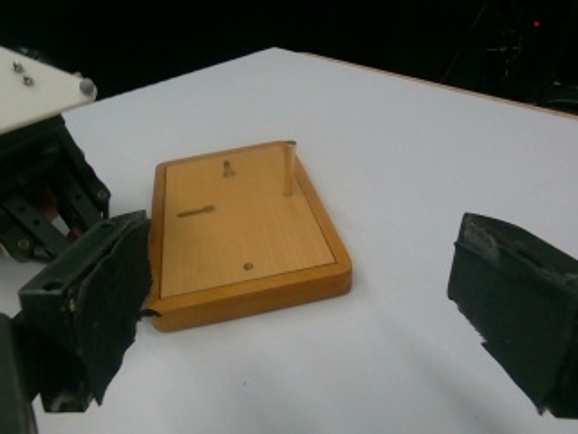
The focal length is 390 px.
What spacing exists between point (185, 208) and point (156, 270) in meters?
0.06

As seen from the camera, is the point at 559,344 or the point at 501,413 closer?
the point at 559,344

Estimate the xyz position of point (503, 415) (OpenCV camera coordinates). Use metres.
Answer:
(0.093, 0.087, 0.178)

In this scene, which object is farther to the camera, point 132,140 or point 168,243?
point 132,140

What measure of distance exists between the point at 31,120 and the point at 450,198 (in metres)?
0.28

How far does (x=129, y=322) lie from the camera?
80mm

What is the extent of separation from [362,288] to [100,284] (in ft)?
0.63

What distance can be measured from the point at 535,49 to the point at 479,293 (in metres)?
1.96

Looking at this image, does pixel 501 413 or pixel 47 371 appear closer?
pixel 47 371

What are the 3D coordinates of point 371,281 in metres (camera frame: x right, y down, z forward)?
(0.050, 0.039, 0.245)

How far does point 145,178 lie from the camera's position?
1.204ft

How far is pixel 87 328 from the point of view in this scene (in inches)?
2.56

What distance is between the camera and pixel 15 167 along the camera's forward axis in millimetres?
196

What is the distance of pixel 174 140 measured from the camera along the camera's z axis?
1.411 feet

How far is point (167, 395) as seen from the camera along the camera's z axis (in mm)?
192

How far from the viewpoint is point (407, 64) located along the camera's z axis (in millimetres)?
1408

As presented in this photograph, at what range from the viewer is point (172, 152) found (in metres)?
0.41
